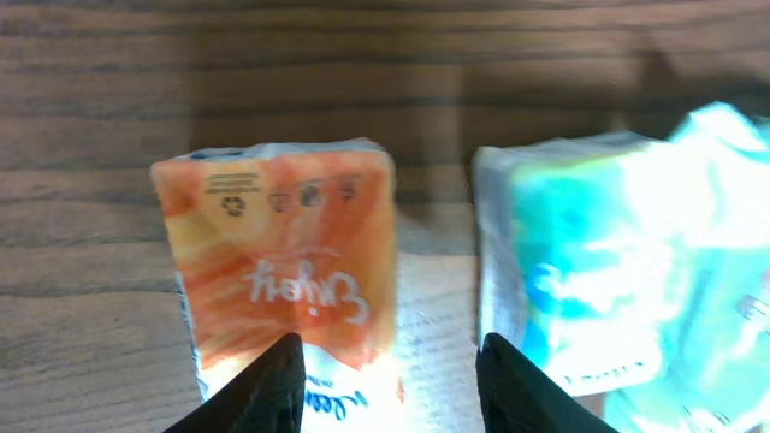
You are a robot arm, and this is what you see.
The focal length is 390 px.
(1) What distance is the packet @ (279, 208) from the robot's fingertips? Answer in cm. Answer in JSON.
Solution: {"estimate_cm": 4.3}
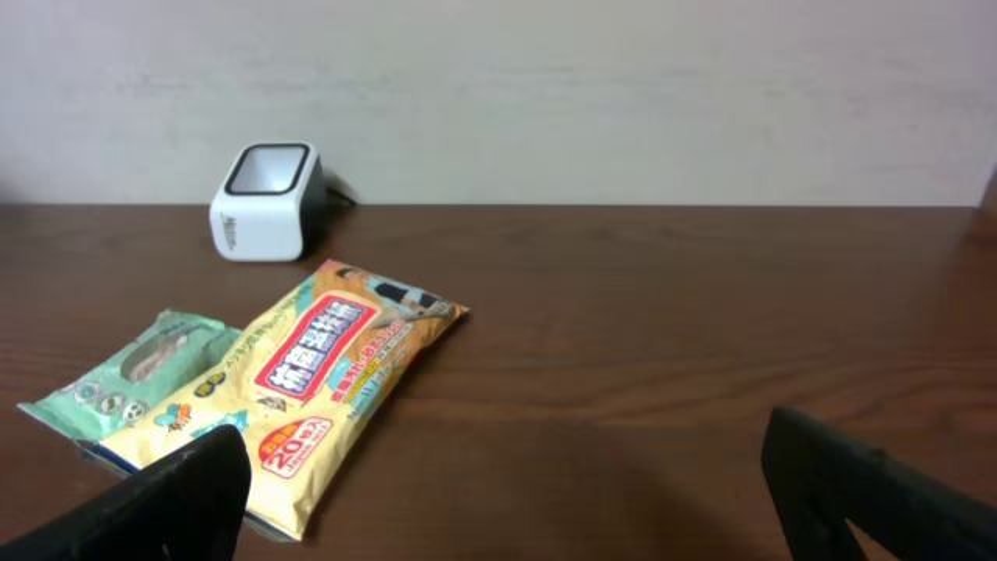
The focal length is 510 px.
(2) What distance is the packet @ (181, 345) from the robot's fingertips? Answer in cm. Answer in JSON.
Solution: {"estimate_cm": 30.9}
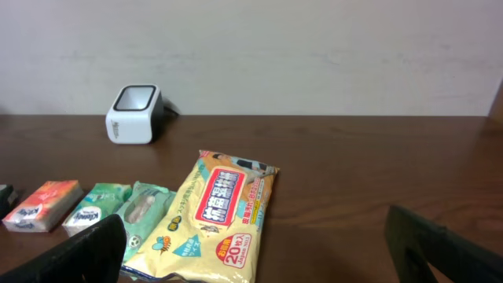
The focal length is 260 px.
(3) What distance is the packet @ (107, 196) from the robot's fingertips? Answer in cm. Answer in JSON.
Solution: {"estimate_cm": 28.9}
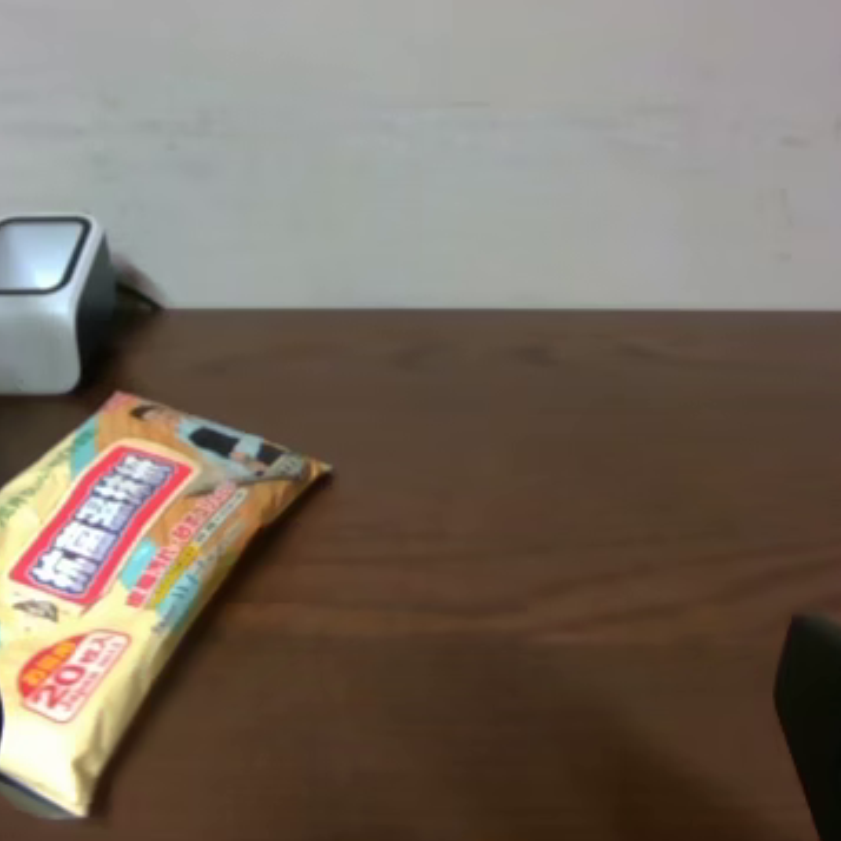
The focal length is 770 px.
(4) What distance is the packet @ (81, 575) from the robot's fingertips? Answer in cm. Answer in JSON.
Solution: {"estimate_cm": 23.4}
